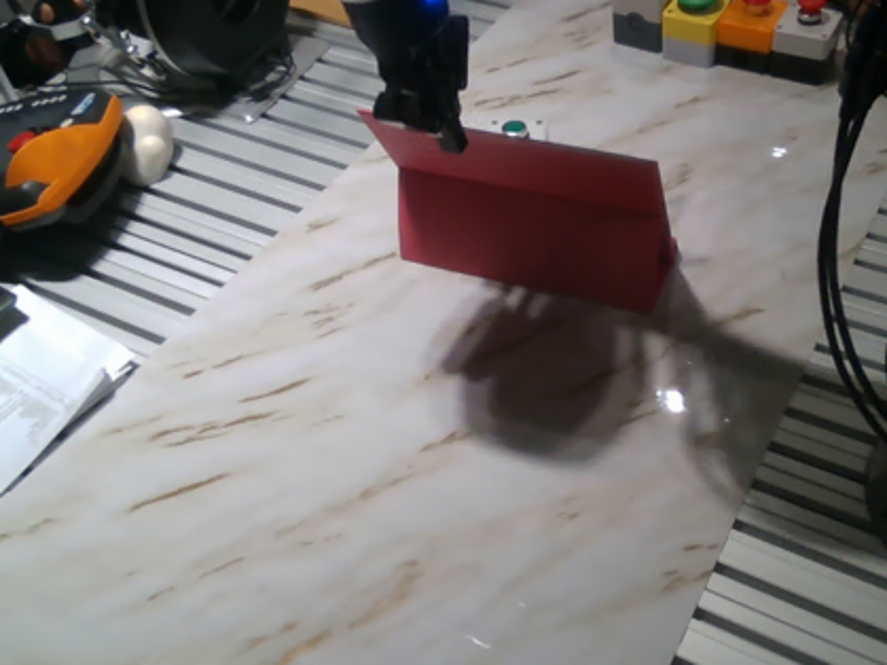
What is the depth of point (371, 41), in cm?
73.2
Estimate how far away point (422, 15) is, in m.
0.72
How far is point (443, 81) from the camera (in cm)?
80.2
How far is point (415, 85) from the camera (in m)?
0.77
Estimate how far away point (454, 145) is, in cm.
83.7
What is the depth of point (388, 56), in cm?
73.7
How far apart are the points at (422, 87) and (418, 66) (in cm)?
1.8
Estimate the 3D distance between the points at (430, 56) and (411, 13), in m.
0.05
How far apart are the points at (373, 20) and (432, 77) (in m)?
0.07
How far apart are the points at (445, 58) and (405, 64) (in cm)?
4.8
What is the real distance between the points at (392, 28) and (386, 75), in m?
0.04
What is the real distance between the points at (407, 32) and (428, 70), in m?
0.04
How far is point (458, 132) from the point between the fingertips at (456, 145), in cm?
1.3
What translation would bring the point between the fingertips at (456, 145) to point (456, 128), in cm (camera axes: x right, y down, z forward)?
0.2, -1.2, -1.2
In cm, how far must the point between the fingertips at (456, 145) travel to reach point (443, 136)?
3.2
